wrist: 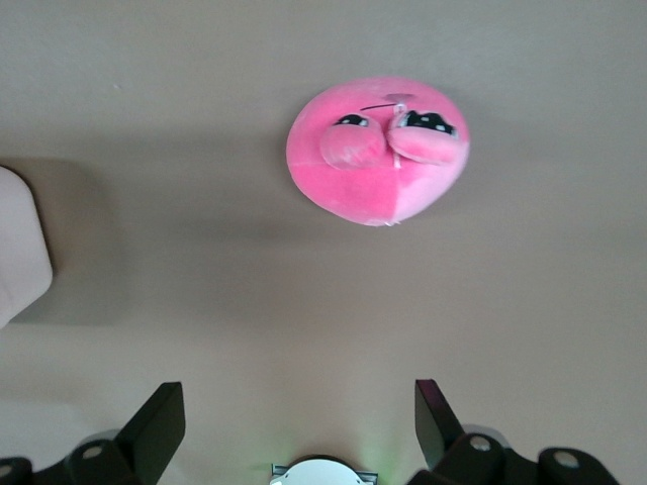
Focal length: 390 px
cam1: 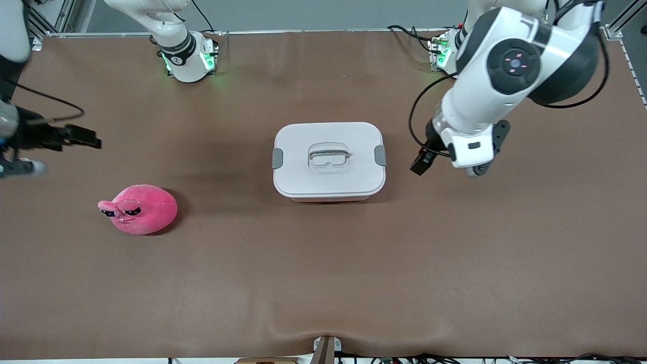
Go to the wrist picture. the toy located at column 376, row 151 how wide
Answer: 16.8cm
